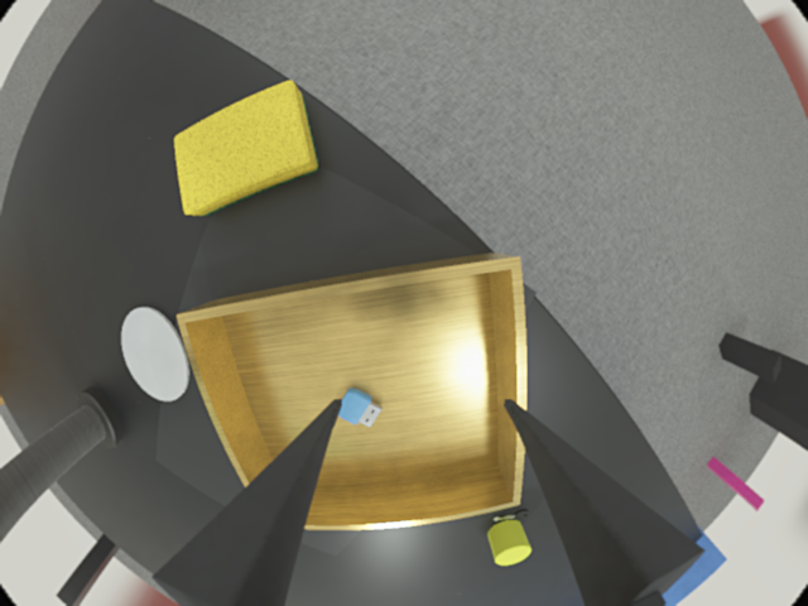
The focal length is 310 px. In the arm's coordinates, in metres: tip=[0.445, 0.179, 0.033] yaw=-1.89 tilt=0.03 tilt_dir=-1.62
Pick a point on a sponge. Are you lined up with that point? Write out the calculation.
Sponge: pixel (245, 150)
Spot straight below the gripper: (415, 348)
Offset right in the image ≈ -0.126 m
Offset up in the image ≈ 0.154 m
Image right, in the arm's axes = (cos(yaw), sin(yaw)) = (cos(-1.89), sin(-1.89)) = (-0.314, -0.949)
Image up, in the arm's axes = (-sin(yaw), cos(yaw)) = (0.949, -0.314)
Move = offset right · image right + offset up · image up = -0.126 · (-0.314, -0.949) + 0.154 · (0.949, -0.314) = (0.186, 0.071) m
Target = tip + move = (0.445, 0.179) + (0.186, 0.071) = (0.631, 0.250) m
Length of the move = √(0.186² + 0.071²) = 0.199 m
Lined up (within 0.02 m)? 0.199 ≥ 0.02, so no
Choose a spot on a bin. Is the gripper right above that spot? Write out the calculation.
Bin: pixel (392, 356)
Spot straight below the gripper: (415, 348)
Offset right in the image ≈ -0.019 m
Offset up in the image ≈ -0.007 m
Image right, in the arm's axes = (cos(yaw), sin(yaw)) = (cos(-1.89), sin(-1.89)) = (-0.314, -0.949)
Image up, in the arm's axes = (-sin(yaw), cos(yaw)) = (0.949, -0.314)
Move = offset right · image right + offset up · image up = -0.019 · (-0.314, -0.949) + (-0.007) · (0.949, -0.314) = (-0.001, 0.020) m
Target = tip + move = (0.445, 0.179) + (-0.001, 0.020) = (0.444, 0.199) m
Length of the move = √((-0.001)² + 0.020²) = 0.02002 m
Lined up (within 0.02 m)? 0.02002 ≥ 0.02, so no
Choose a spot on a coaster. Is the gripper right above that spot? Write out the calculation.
Coaster: pixel (155, 354)
Spot straight below the gripper: (415, 348)
Offset right in the image ≈ -0.263 m
Offset up in the image ≈ -0.019 m
Image right, in the arm's axes = (cos(yaw), sin(yaw)) = (cos(-1.89), sin(-1.89)) = (-0.314, -0.949)
Image up, in the arm's axes = (-sin(yaw), cos(yaw)) = (0.949, -0.314)
Move = offset right · image right + offset up · image up = -0.263 · (-0.314, -0.949) + (-0.019) · (0.949, -0.314) = (0.065, 0.256) m
Target = tip + move = (0.445, 0.179) + (0.065, 0.256) = (0.510, 0.435) m
Length of the move = √(0.065² + 0.256²) = 0.264 m
Lined up (within 0.02 m)? 0.264 ≥ 0.02, so no
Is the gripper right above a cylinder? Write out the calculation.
Cylinder: pixel (509, 542)
Spot straight below the gripper: (415, 348)
Offset right in the image ≈ 0.115 m
Offset up in the image ≈ -0.238 m
Image right, in the arm's axes = (cos(yaw), sin(yaw)) = (cos(-1.89), sin(-1.89)) = (-0.314, -0.949)
Image up, in the arm's axes = (-sin(yaw), cos(yaw)) = (0.949, -0.314)
Move = offset right · image right + offset up · image up = 0.115 · (-0.314, -0.949) + (-0.238) · (0.949, -0.314) = (-0.262, -0.034) m
Target = tip + move = (0.445, 0.179) + (-0.262, -0.034) = (0.183, 0.145) m
Length of the move = √((-0.262)² + (-0.034)²) = 0.264 m
Lined up (within 0.02 m)? 0.264 ≥ 0.02, so no
